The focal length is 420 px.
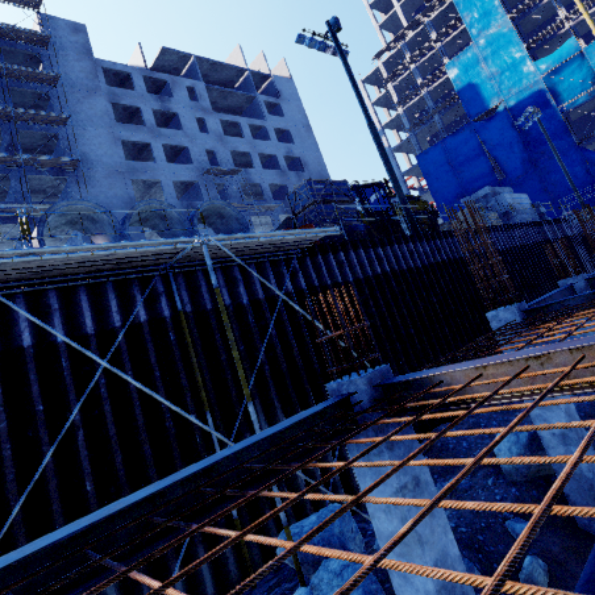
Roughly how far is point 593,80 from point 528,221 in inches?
1042

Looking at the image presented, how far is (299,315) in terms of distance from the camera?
10.9 m

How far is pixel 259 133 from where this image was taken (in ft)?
167

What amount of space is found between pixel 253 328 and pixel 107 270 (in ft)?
11.4

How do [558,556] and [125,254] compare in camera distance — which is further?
[558,556]

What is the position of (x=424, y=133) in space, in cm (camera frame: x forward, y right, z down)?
(5720, 1764, -2301)

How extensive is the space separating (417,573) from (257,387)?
8227 mm

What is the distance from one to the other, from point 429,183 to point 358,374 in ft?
177

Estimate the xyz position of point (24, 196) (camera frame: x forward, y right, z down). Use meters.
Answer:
(29.59, -20.15, -7.48)

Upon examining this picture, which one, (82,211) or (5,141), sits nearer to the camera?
(82,211)

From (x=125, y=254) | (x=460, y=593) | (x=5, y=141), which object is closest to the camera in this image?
(x=460, y=593)

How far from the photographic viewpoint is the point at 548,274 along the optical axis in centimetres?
2381

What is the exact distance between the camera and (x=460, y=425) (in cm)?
1336

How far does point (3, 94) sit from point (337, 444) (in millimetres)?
39251

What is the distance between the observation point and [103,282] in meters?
7.94

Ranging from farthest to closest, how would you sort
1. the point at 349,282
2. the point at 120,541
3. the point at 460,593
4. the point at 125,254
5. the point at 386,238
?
1. the point at 386,238
2. the point at 349,282
3. the point at 125,254
4. the point at 460,593
5. the point at 120,541

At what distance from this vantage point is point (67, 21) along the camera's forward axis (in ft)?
118

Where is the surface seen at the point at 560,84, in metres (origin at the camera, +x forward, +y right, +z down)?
(42.62, 27.20, -22.19)

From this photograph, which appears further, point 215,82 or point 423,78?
point 423,78

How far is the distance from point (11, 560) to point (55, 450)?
14.8ft

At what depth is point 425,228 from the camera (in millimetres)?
21331

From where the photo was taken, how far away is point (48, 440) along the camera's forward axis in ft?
22.1

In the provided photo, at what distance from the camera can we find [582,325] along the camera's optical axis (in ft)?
17.5
